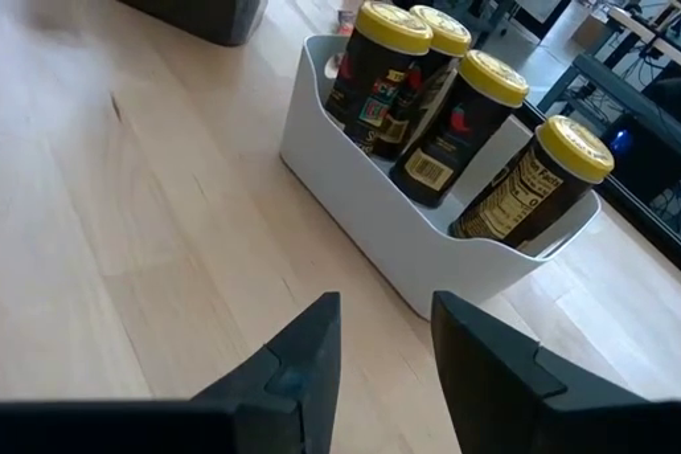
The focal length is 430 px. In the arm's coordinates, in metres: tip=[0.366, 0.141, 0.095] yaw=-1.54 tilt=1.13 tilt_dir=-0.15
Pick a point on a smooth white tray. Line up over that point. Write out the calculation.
Smooth white tray: pixel (427, 262)
Going straight down, the gripper lands at: (286, 442)
Gap right in the picture ≈ 0.064 m
Gap up in the picture ≈ 0.094 m
Picture right, in the arm's axes = (cos(yaw), sin(yaw)) = (cos(-1.54), sin(-1.54)) = (0.031, -1.000)
Picture up, in the arm's axes = (-sin(yaw), cos(yaw)) = (1.000, 0.031)
Move = gap right * picture right + gap up * picture up = 0.064 * (0.031, -1.000) + 0.094 * (1.000, 0.031) = (0.096, -0.061) m
Target = tip + move = (0.366, 0.141) + (0.096, -0.061) = (0.462, 0.080) m
Length of the move = sqrt(0.096^2 + (-0.061)^2) = 0.114 m
Lined up before moving (within 0.02 m)? 0.114 >= 0.02, so no
